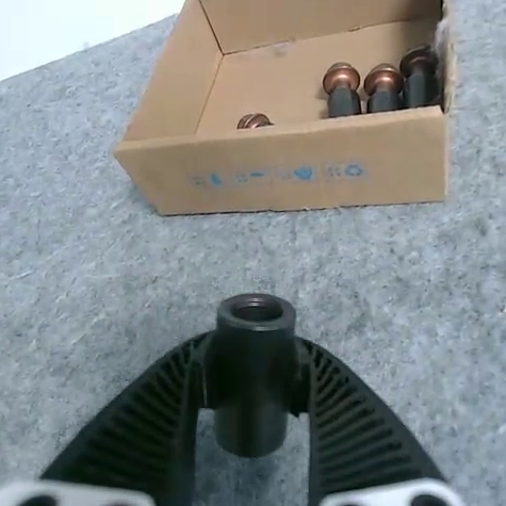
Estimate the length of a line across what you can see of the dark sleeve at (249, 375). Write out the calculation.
Actual span ≈ 2.4 cm
Opposite edges: (202, 378), (301, 372)
Span in pixels = √((301 - 202)² + (378 - 372)²) = 99 px
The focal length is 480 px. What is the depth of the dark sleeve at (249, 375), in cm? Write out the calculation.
Distance from the camera = focal length · actual span / span in pixels = 480 · 2.4 / 99 = 11.6 cm
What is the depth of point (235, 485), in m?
0.177
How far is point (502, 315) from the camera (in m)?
0.180
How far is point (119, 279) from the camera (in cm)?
25.7
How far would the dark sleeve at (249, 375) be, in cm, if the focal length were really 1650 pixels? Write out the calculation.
Distance from the camera = focal length · actual span / span in pixels = 1650 · 2.4 / 99 = 40.0 cm
